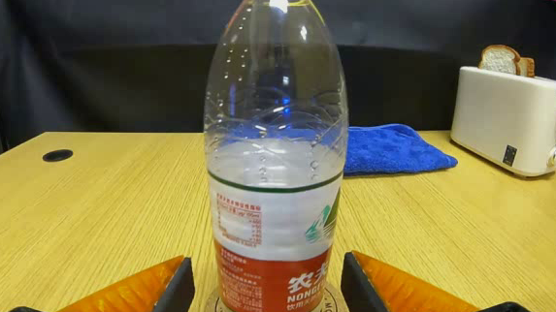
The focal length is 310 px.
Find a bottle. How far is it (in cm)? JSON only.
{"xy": [277, 96], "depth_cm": 9.5}
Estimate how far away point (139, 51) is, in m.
0.484
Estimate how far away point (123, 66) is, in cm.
49.3
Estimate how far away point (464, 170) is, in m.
0.358
